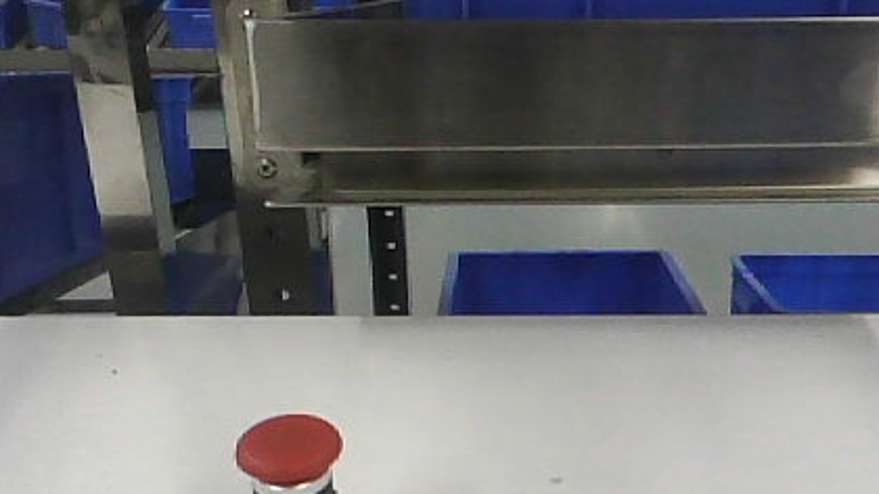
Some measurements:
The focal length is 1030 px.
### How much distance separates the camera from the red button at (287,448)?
roughly 0.369m

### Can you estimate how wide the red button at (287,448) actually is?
roughly 0.036m

